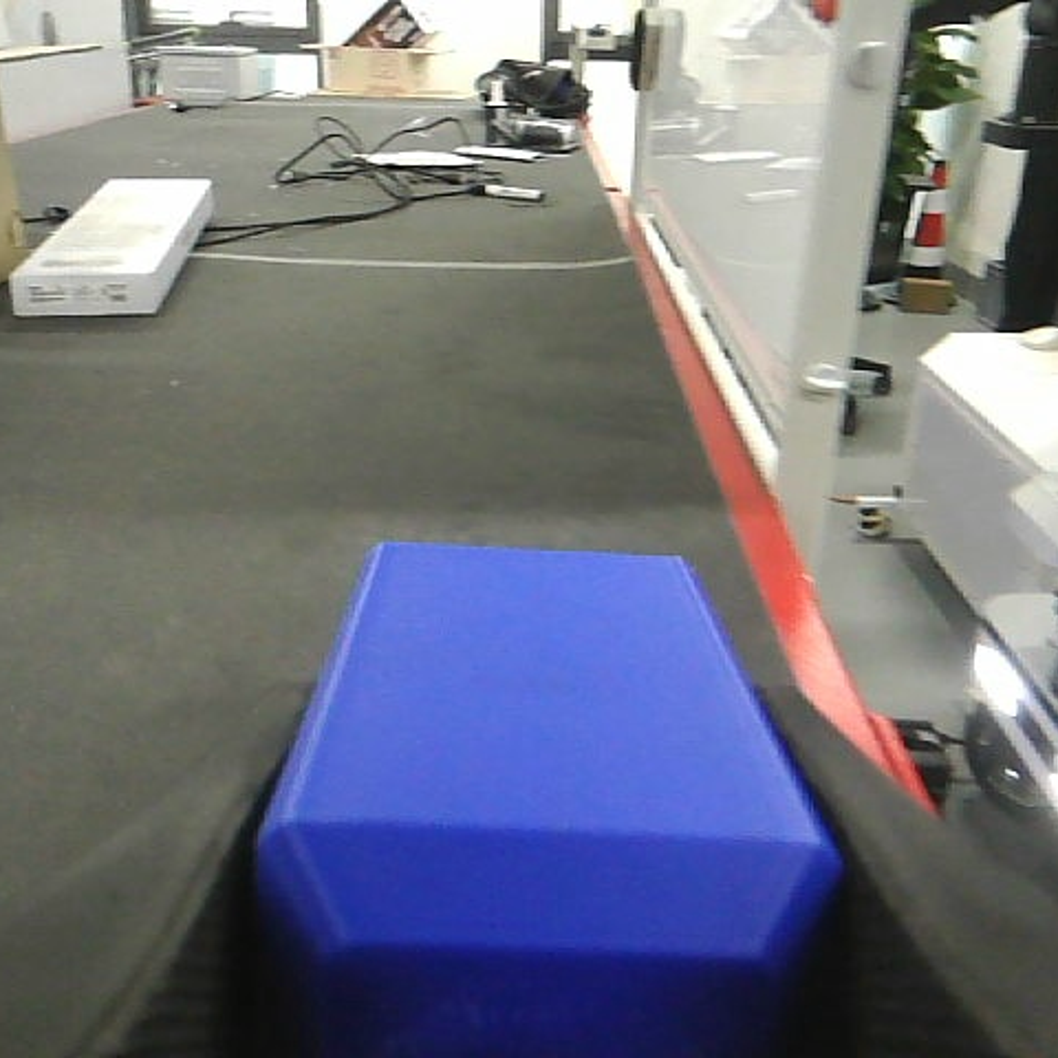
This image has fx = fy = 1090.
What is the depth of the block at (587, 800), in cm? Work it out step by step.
Real size: about 4.5 cm
Opposite edges: (274, 800), (810, 800)
Size in pixels = 810 - 274 = 536 px
Depth = focal length * real size / size in pixels = 1090 * 4.5 / 536 = 9.2 cm
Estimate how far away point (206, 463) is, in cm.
80.9
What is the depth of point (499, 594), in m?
0.12
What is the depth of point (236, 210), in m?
1.68
